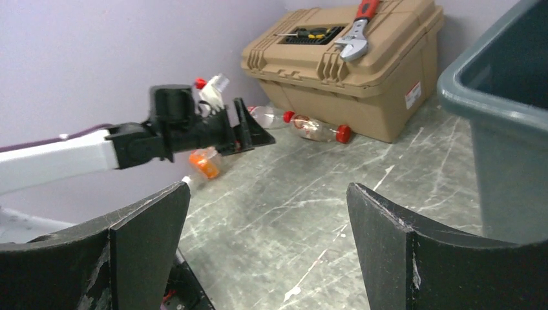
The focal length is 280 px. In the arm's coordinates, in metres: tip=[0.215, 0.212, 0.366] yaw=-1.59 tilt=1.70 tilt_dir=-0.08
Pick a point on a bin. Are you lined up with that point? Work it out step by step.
Bin: pixel (494, 82)
Going straight down, the gripper lands: below the image
Gap right in the image ≈ 0.144 m
Gap up in the image ≈ 0.071 m
Image right, in the arm's axes = (cos(yaw), sin(yaw)) = (cos(-1.59), sin(-1.59)) = (-0.019, -1.000)
Image up, in the arm's axes = (-sin(yaw), cos(yaw)) = (1.000, -0.019)
Move = gap right × image right + gap up × image up = 0.144 × (-0.019, -1.000) + 0.071 × (1.000, -0.019) = (0.068, -0.145) m
New position = tip + move = (0.215, 0.212) + (0.068, -0.145) = (0.283, 0.067) m
Length of the move = √(0.068² + (-0.145)²) = 0.160 m
Lined up (within 0.02 m)? 0.160 ≥ 0.02, so no
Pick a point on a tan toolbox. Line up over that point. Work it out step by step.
Tan toolbox: pixel (366, 93)
Going straight down, the gripper lands: below the image
Gap right in the image ≈ 0.079 m
Gap up in the image ≈ 0.333 m
Image right, in the arm's axes = (cos(yaw), sin(yaw)) = (cos(-1.59), sin(-1.59)) = (-0.019, -1.000)
Image up, in the arm's axes = (-sin(yaw), cos(yaw)) = (1.000, -0.019)
Move = gap right × image right + gap up × image up = 0.079 × (-0.019, -1.000) + 0.333 × (1.000, -0.019) = (0.331, -0.085) m
New position = tip + move = (0.215, 0.212) + (0.331, -0.085) = (0.546, 0.127) m
Length of the move = √(0.331² + (-0.085)²) = 0.342 m
Lined up already (within 0.02 m)? 0.342 ≥ 0.02, so no
